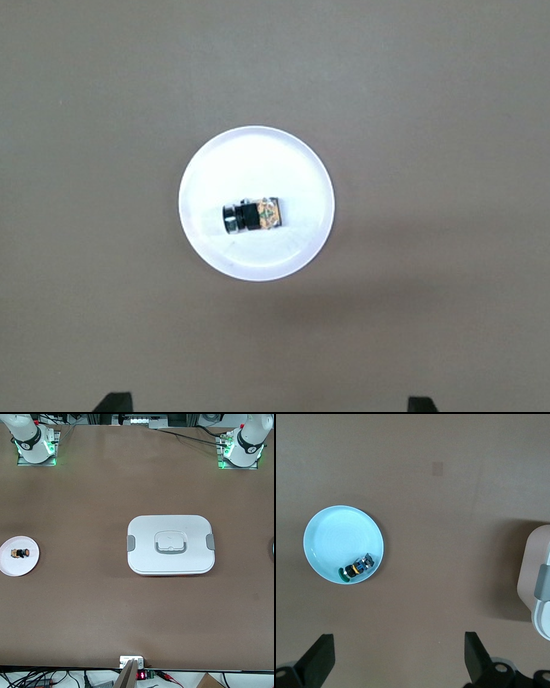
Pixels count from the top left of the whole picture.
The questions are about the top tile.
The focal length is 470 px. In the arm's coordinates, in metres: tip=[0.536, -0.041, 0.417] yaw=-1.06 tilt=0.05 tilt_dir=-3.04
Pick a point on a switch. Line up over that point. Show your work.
Switch: pixel (251, 215)
Spot straight below the gripper: (300, 228)
Error right in the picture ≈ -0.058 m
Error up in the picture ≈ 0.020 m
Picture right, in the arm's axes = (cos(yaw), sin(yaw)) = (cos(-1.06), sin(-1.06)) = (0.489, -0.872)
Picture up, in the arm's axes = (-sin(yaw), cos(yaw)) = (0.872, 0.489)
Move = error right × picture right + error up × picture up = -0.058 × (0.489, -0.872) + 0.020 × (0.872, 0.489) = (-0.011, 0.060) m
Goal = tip + move = (0.536, -0.041) + (-0.011, 0.060) = (0.525, 0.019) m
Distance to move = √((-0.011)² + 0.060²) = 0.061 m
Lined up before the move (within 0.02 m)? 0.061 ≥ 0.02, so no
